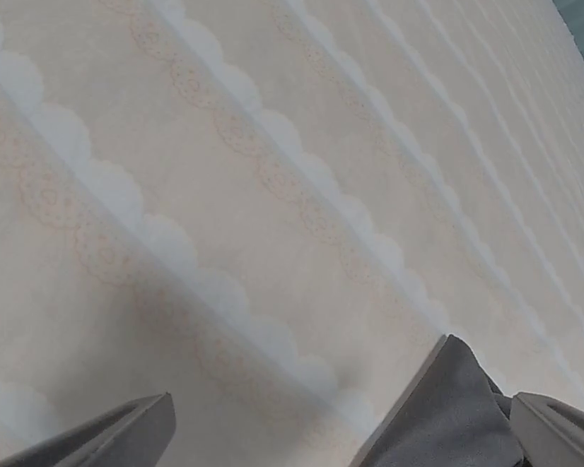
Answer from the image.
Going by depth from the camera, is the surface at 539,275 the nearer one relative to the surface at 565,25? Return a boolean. true
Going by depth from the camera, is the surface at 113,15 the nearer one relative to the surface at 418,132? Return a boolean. true
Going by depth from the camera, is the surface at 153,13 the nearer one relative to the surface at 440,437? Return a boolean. true
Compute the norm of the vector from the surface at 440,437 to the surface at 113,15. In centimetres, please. ~26.1 centimeters
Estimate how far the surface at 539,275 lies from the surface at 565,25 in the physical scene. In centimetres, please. ~99.1 centimeters
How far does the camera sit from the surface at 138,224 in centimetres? ~13.3 centimeters
